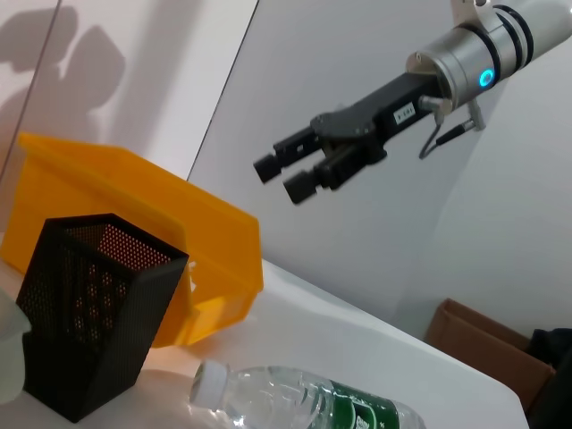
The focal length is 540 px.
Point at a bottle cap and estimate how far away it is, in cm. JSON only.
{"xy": [209, 384], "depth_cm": 38.5}
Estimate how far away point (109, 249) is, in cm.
40.4
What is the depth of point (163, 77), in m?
0.712
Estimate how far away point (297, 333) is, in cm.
64.2
